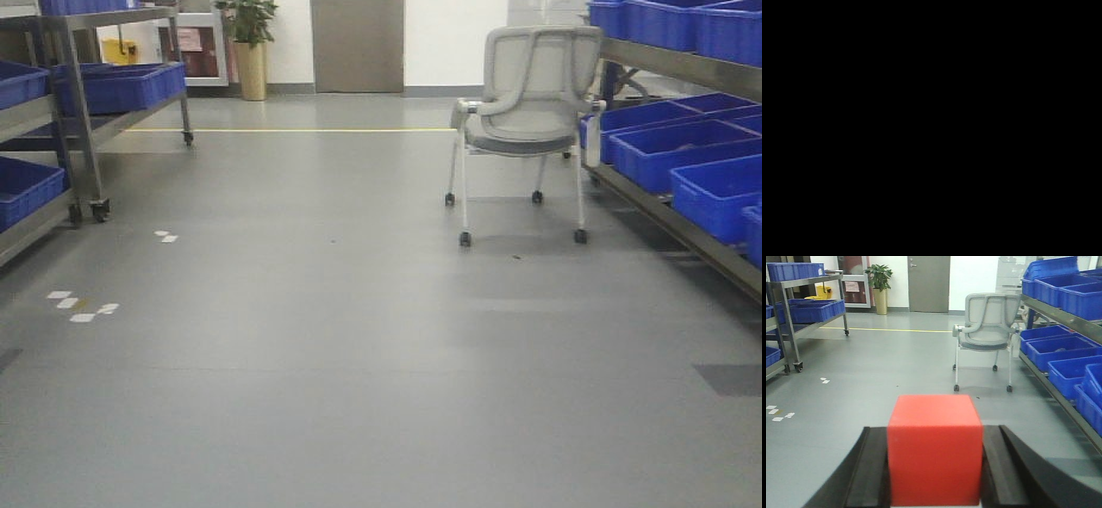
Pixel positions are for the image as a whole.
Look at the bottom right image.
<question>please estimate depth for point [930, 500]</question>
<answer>3.8 inches</answer>
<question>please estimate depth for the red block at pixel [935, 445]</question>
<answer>3.5 inches</answer>
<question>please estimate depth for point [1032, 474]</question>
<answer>3.0 inches</answer>
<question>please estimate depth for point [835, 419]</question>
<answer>74.1 inches</answer>
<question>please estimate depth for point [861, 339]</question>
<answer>145.7 inches</answer>
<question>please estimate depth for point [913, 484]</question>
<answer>3.7 inches</answer>
